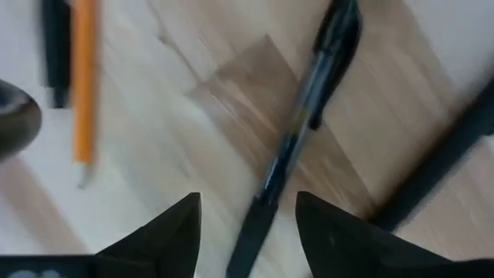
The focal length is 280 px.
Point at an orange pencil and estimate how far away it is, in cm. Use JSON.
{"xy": [84, 26], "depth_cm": 11.3}
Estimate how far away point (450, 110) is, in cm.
9.8
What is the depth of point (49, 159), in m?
0.14
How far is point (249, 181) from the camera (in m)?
0.12
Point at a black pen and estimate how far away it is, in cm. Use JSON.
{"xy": [335, 46], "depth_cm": 9.6}
